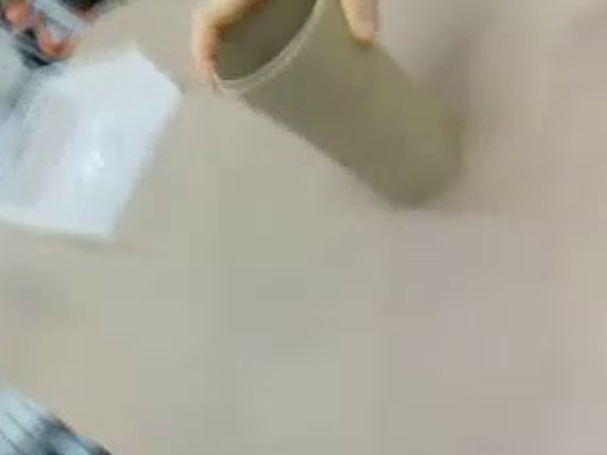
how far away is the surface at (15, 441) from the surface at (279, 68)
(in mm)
Approximately 767 mm
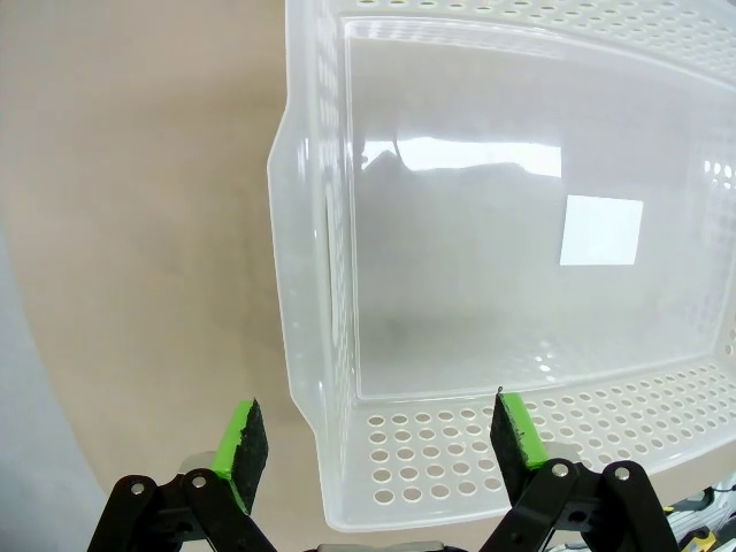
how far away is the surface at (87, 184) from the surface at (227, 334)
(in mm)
Approximately 103 mm
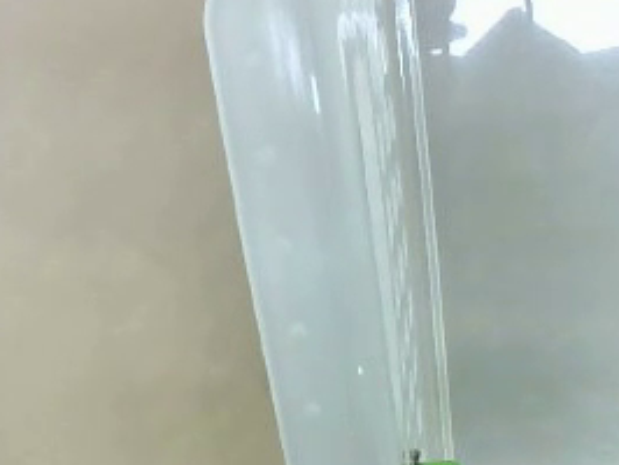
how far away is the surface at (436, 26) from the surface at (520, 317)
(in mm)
Approximately 66 mm
